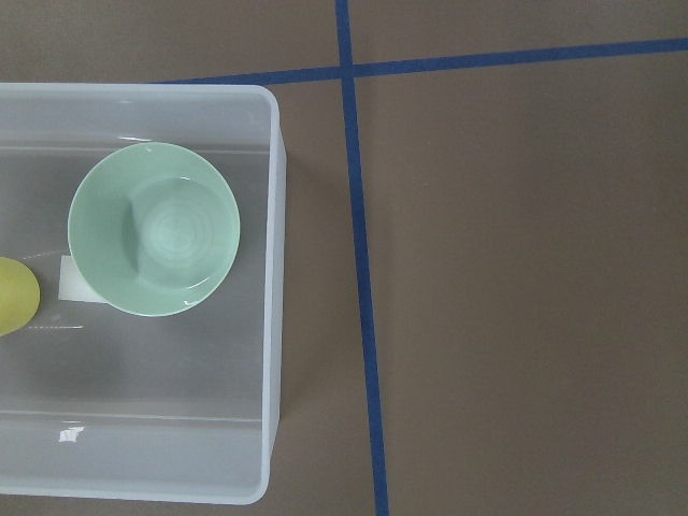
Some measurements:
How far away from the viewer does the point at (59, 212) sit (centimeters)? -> 38.8cm from the camera.
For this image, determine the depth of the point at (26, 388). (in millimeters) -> Its depth is about 385mm.
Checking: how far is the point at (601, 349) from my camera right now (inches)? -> About 14.9in.
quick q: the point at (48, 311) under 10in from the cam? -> No
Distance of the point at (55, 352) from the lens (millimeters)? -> 386mm.
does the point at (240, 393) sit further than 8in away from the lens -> Yes
